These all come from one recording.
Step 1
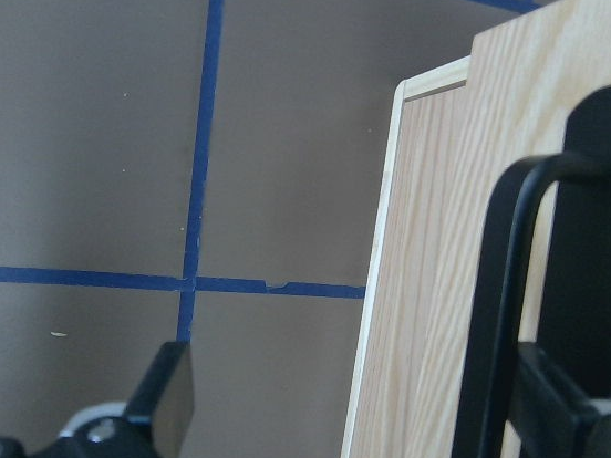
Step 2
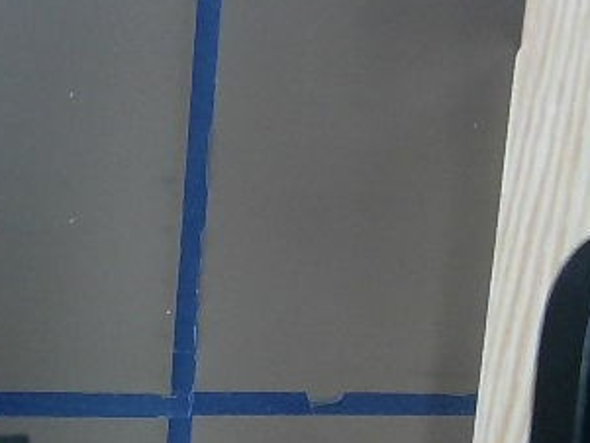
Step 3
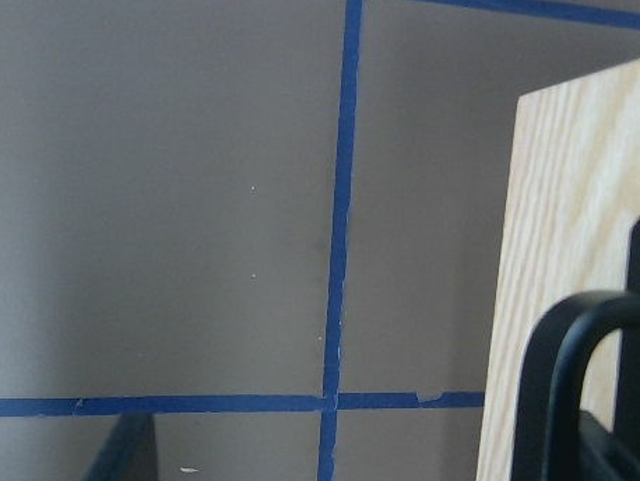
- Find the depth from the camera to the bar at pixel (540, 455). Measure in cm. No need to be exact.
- ~13 cm
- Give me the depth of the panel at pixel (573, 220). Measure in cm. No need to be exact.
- ~20 cm
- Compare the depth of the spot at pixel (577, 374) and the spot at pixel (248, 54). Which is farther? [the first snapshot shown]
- the spot at pixel (248, 54)
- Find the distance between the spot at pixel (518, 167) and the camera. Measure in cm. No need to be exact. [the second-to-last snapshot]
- ~29 cm
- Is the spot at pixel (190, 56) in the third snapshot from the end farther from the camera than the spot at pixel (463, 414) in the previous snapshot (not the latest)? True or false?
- false
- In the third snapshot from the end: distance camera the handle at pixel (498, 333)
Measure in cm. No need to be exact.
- ~13 cm
